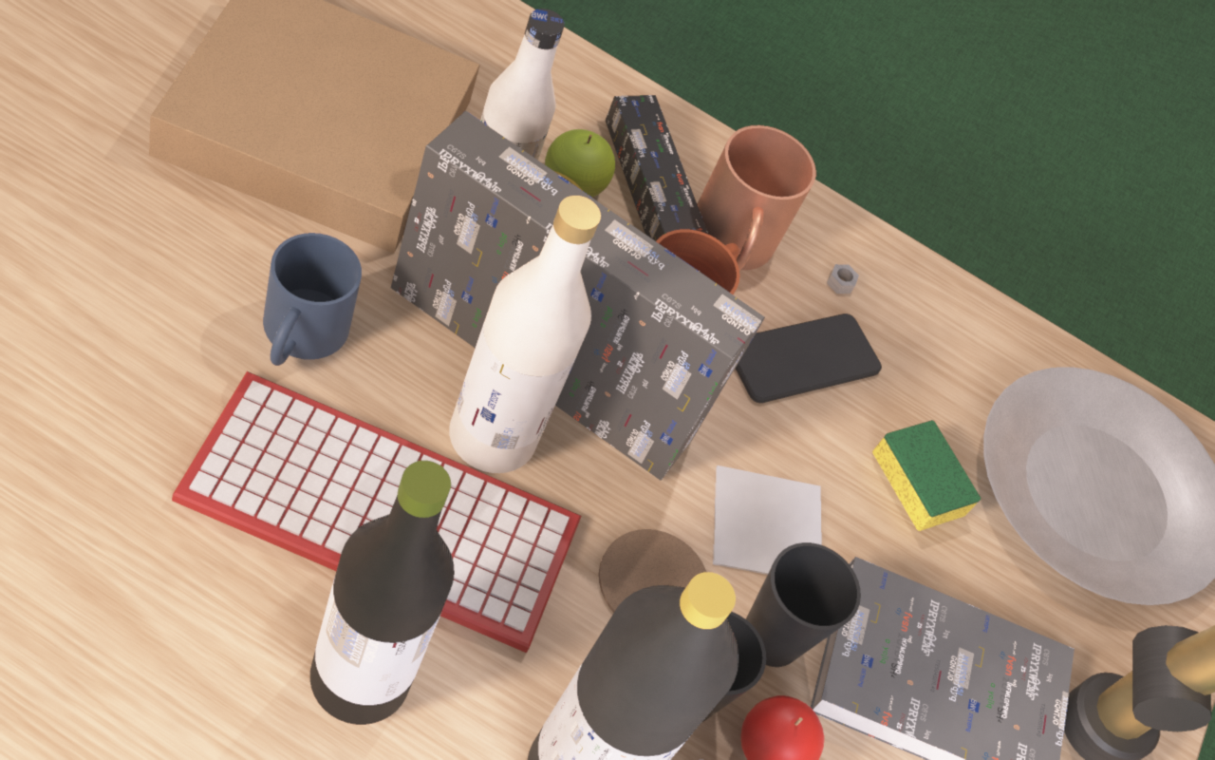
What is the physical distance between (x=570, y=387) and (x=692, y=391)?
13.2cm

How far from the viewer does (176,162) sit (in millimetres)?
1373

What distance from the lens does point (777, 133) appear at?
145.1 centimetres

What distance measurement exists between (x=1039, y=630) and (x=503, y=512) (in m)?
0.49

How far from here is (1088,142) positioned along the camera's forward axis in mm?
2700

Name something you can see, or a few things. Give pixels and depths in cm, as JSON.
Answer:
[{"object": "nut", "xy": [844, 274], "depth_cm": 151.3}, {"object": "bottle", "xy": [647, 676], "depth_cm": 94.8}]

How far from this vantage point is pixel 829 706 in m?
1.23

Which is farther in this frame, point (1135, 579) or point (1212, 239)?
point (1212, 239)

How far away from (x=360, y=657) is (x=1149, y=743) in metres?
0.67

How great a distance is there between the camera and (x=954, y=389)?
147.5 cm

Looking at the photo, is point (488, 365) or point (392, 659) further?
point (488, 365)

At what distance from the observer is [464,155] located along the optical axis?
121.8 cm

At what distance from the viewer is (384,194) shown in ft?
4.44

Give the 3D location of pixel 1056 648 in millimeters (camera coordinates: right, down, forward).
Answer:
(383, 228, 1310)

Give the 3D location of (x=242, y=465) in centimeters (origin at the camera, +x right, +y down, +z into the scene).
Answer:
(-28.9, 6.8, 121.6)

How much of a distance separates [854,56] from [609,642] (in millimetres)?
1891

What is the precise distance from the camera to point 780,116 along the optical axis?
2530 millimetres

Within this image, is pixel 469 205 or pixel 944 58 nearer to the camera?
pixel 469 205
